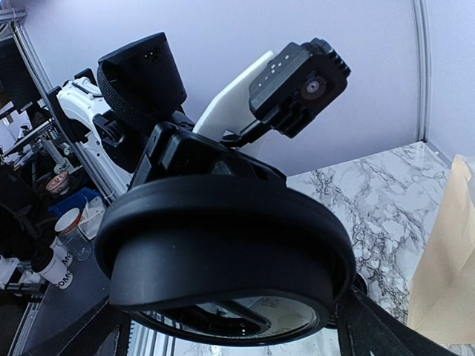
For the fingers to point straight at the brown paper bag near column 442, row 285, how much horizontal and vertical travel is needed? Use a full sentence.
You point straight at the brown paper bag near column 442, row 285 after moving 212 millimetres right and 90 millimetres down.
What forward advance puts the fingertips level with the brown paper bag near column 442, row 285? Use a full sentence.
The gripper's remaining advance to be level with the brown paper bag near column 442, row 285 is 51 millimetres.
